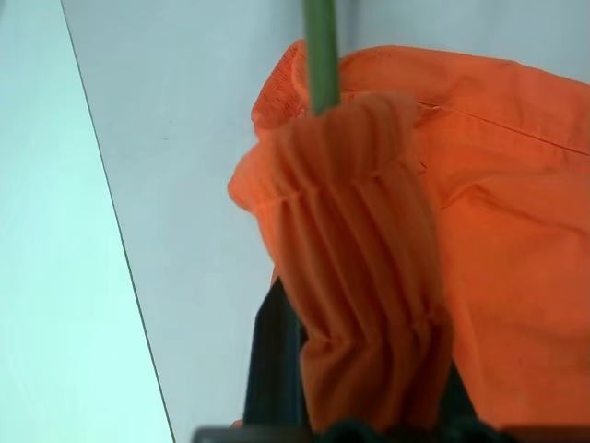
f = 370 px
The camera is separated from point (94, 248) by 33 centimeters.
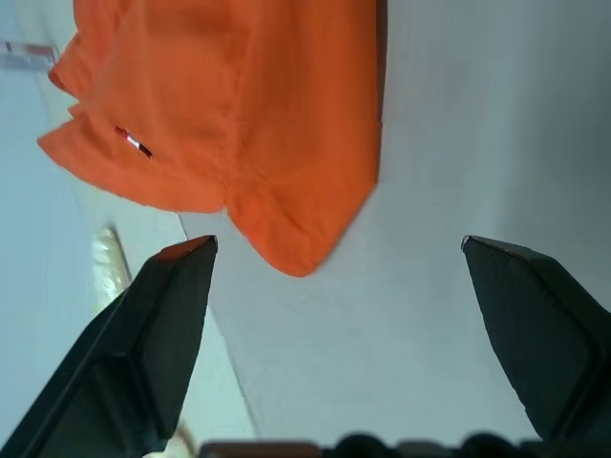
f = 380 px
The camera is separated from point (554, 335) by 7 centimeters.
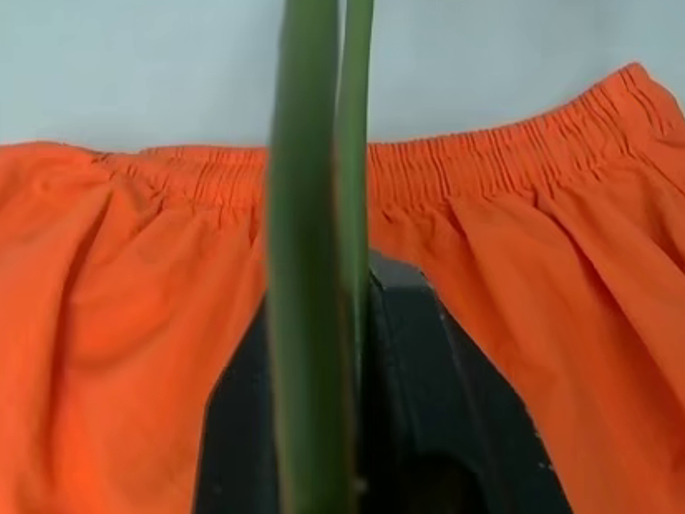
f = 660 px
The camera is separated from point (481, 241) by 22 centimeters.
